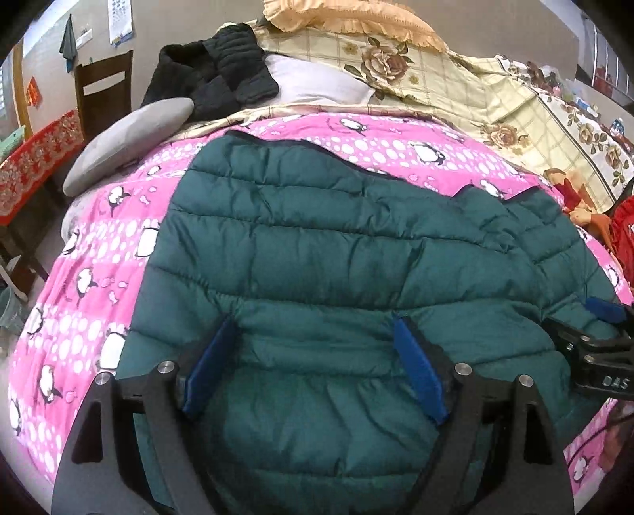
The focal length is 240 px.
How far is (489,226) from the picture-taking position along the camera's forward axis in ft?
0.503

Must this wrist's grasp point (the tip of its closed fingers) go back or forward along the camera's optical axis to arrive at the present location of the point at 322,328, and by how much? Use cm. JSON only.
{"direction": "back", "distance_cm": 2.0}

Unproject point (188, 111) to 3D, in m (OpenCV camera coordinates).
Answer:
(-0.340, -0.402, 0.512)

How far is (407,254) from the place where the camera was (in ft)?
0.419

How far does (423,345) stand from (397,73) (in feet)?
3.109

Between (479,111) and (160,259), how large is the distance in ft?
3.776

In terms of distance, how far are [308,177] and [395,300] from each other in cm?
10.2

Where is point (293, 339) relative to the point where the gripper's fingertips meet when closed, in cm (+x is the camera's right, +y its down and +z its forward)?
(-0.9, 0.2, -2.2)

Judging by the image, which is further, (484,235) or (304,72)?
(304,72)

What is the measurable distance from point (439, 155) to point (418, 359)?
0.348 metres

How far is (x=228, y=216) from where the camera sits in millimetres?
142

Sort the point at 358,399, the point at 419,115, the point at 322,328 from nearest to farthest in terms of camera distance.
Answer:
the point at 358,399 < the point at 322,328 < the point at 419,115

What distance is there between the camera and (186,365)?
2.80 inches

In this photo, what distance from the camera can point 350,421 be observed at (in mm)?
80

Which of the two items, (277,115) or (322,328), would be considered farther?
(277,115)

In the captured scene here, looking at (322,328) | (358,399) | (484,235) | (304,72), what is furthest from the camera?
(304,72)

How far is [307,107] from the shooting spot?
452 millimetres

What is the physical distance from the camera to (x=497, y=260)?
0.119 meters

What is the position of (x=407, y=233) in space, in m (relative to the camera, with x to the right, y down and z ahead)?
(0.057, -0.016, 0.140)

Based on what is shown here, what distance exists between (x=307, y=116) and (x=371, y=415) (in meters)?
0.424

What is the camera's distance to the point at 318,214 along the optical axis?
14.4cm

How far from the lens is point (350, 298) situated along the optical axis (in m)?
0.119

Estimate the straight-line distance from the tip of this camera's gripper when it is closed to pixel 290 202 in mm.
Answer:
73

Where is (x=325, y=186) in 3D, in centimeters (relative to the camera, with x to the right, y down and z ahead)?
(0.8, -5.1, 16.7)

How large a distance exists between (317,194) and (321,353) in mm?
97

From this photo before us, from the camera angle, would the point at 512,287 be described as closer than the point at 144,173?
Yes

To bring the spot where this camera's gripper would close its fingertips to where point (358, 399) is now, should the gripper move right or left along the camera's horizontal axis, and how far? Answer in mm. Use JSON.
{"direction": "right", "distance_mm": 18}
